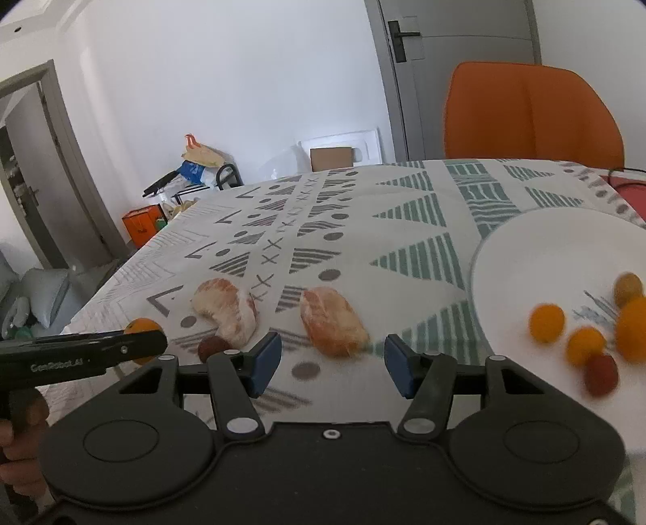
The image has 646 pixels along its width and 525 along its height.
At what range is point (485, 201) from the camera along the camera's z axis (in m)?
0.29

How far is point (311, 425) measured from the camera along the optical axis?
2.27 inches

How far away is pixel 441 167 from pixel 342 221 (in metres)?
0.19

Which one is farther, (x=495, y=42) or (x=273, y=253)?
(x=495, y=42)

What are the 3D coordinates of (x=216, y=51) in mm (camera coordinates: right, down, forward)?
(-692, -1289, 1362)

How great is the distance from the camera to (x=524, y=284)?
0.582 feet

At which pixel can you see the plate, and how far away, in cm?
[537,250], 18.9 cm

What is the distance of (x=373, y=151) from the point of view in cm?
157.1

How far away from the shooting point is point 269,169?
161.1 centimetres

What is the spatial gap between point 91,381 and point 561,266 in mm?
420

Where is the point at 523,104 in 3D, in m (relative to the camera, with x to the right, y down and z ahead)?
(0.446, -0.379, 0.523)

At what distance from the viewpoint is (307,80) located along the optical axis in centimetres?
141.8

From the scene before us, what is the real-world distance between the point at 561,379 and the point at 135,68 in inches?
98.79

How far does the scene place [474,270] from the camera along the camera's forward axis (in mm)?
168

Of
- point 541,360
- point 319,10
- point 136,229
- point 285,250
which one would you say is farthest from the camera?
point 136,229

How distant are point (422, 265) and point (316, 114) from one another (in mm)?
1556

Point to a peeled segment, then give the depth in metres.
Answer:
[333,321], 0.198 metres

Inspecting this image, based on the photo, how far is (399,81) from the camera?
51.56 inches

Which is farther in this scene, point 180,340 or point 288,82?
point 288,82
